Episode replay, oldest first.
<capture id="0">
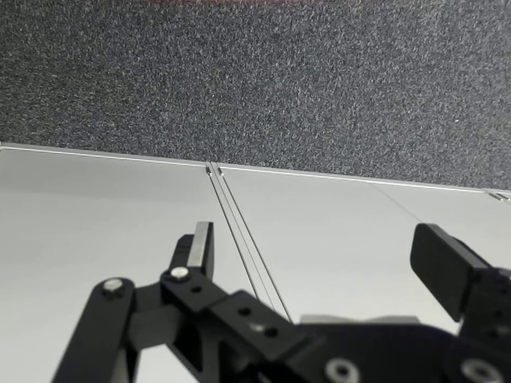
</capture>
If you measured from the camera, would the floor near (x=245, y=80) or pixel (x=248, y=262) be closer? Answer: Pixel (x=248, y=262).
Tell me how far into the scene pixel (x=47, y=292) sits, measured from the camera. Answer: ~23.6 inches.
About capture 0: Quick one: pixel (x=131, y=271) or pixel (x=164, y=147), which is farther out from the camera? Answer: Pixel (x=164, y=147).
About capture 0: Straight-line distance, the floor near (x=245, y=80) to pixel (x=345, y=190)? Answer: ~21.4 inches.
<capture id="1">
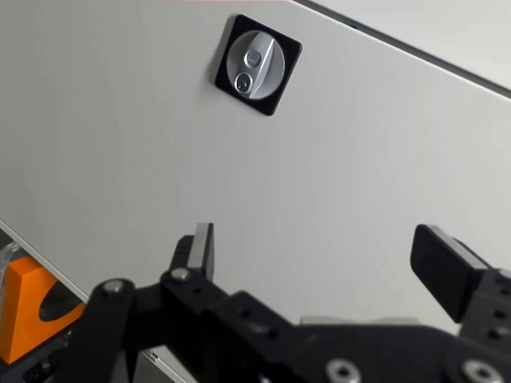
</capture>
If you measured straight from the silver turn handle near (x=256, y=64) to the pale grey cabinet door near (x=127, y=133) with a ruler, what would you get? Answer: ~9.7 inches.
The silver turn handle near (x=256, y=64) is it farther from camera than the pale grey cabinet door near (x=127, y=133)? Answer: No.
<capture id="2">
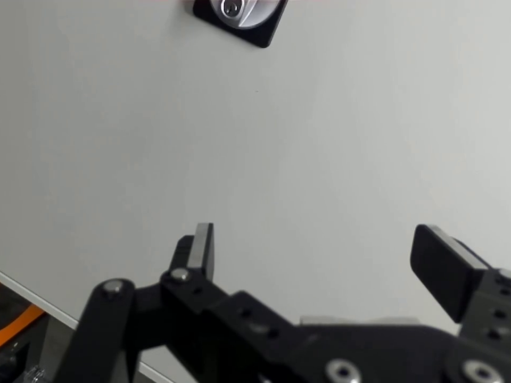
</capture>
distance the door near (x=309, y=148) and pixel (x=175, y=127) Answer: ~6.3 inches.
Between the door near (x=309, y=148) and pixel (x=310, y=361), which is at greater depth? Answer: The door near (x=309, y=148).
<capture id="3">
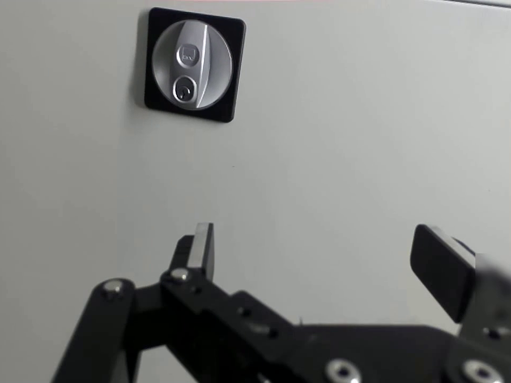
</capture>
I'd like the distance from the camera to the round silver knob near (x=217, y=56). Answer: ~12.9 inches.
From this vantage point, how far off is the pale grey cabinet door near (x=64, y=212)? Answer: ~16.1 inches.
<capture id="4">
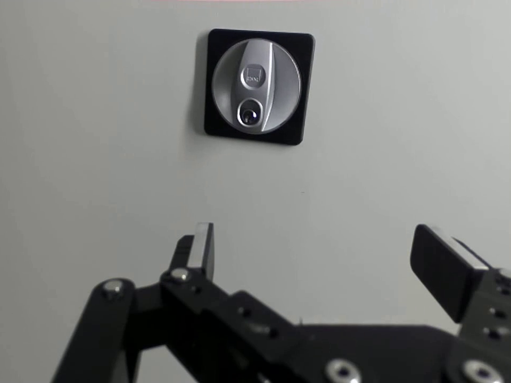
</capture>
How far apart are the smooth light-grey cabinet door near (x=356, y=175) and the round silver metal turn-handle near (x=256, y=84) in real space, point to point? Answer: ~4.6 inches.
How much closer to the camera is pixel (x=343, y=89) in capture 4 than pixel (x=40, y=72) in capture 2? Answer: 5.6 inches.
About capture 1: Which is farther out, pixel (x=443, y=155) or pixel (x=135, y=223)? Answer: Pixel (x=135, y=223).
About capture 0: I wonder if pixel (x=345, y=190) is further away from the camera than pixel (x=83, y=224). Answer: Yes.
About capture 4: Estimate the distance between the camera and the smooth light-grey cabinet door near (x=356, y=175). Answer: ~12.7 inches.
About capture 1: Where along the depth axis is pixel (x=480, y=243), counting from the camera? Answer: ~15.5 inches.
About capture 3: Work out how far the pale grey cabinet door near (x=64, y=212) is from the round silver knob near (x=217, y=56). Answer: ~9.9 inches.
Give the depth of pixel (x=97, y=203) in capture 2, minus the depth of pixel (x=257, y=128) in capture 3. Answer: 5.8 inches.
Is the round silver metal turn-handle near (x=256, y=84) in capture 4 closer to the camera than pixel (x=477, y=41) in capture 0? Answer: Yes.
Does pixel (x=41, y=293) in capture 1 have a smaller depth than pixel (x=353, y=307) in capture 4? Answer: No.
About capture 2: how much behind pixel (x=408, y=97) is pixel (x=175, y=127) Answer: ~2.9 inches.
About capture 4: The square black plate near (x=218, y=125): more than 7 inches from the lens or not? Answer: Yes.
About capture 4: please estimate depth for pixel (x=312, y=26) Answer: ~11.9 inches.
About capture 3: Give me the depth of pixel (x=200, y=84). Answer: ~13.0 inches.
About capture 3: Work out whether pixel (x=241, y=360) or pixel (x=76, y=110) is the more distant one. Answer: Pixel (x=76, y=110).
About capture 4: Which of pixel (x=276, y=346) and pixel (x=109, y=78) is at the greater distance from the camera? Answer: Pixel (x=109, y=78).
